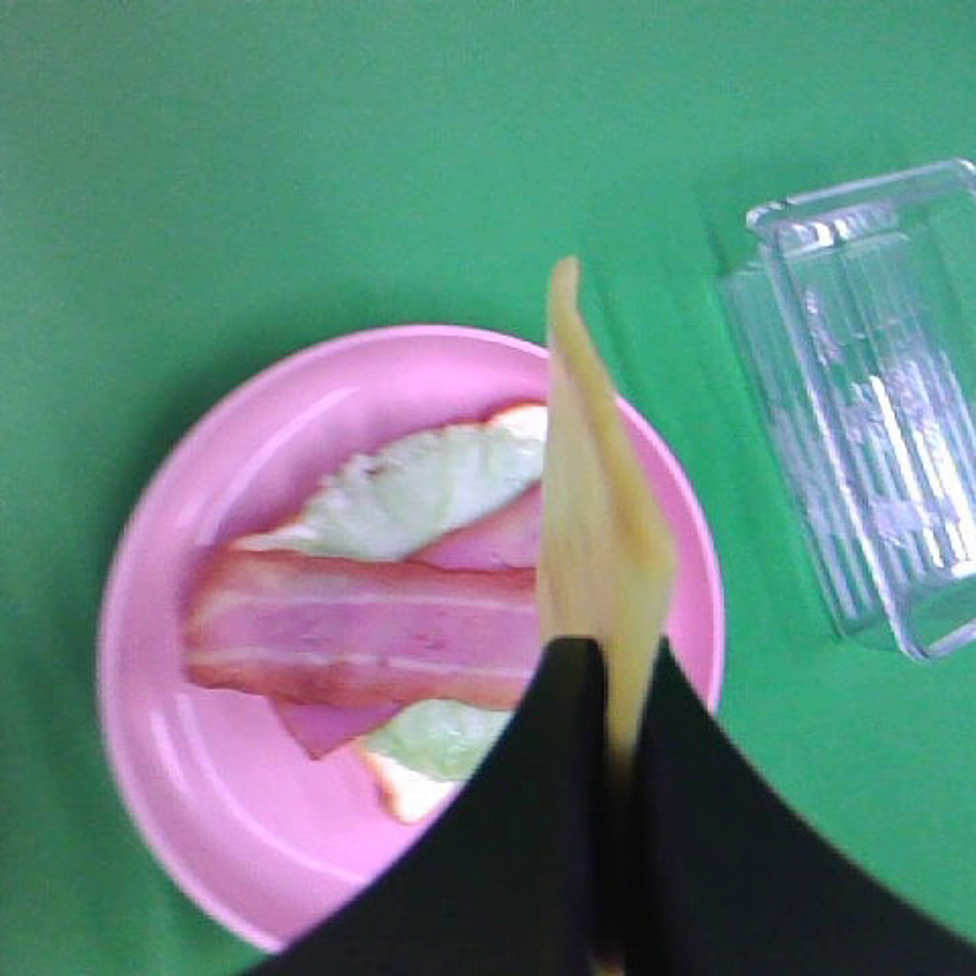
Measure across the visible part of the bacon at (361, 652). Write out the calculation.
Actual size: about 4.3 cm
Opposite edges: (358, 705), (368, 565)
Size in pixels = sqrt((368 - 358)^2 + (705 - 565)^2) = 140 px
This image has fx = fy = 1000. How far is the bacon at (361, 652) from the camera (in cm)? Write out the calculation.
Distance = focal length * actual size / size in pixels = 1000 * 4.3 / 140 = 30.7 cm
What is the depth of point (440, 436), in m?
0.345
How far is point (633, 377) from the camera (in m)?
0.413
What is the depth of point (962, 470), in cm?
49.0
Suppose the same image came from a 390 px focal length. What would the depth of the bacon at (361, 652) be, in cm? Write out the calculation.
Distance = focal length * actual size / size in pixels = 390 * 4.3 / 140 = 12.0 cm
